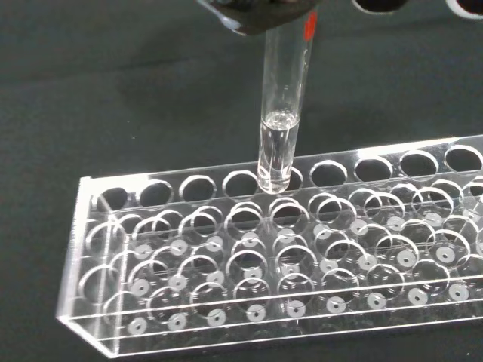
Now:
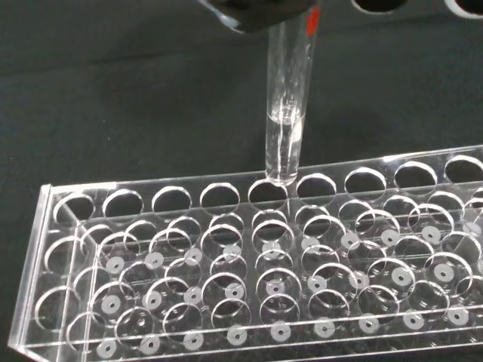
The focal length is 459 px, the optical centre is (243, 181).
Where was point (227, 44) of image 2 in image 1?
[240, 48]
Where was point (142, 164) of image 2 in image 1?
[164, 160]
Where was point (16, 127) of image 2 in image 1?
[47, 128]
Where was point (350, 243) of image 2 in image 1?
[358, 229]
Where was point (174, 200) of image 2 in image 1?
[195, 193]
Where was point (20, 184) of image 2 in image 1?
[53, 180]
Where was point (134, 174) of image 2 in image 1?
[159, 168]
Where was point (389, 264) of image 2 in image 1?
[394, 245]
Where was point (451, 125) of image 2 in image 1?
[452, 119]
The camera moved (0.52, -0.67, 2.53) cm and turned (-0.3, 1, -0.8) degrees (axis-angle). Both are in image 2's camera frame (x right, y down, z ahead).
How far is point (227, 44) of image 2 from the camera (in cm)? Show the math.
Match in image 1: (240, 48)
Lens distortion: small
Without the rotation = (240, 48) rotated by (0.3, -1, 0.8) degrees = (234, 45)
Disparity in x = 234 - 227 = 7 px, too small to triangulate
Depth ~ 39.1 cm
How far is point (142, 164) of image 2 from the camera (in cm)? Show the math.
Match in image 1: (164, 160)
Lens distortion: small
Without the rotation = (164, 160) rotated by (0.3, -1, 0.8) degrees = (156, 156)
Disparity in x = 156 - 142 = 14 px
Pixels from centre = 156 - 243 = -87 px
Depth = (focal length * move right - pixels from centre * move ahead) / disparity = (459 * 0.52 - (-87) * 2.53) / 14 = (238.68 - (-220.11)) / 14 = 458.79 / 14 = 32.8 cm
